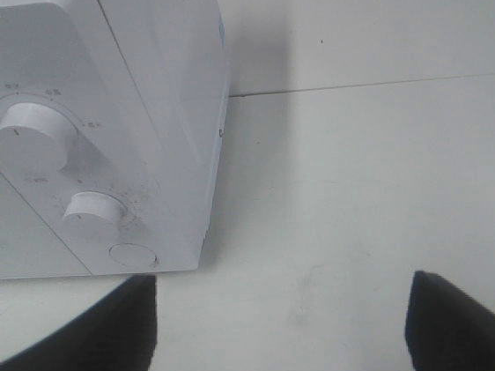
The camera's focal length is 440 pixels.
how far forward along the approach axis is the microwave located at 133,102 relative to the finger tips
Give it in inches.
6.1 in.

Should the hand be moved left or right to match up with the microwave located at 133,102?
From what I can see, left.

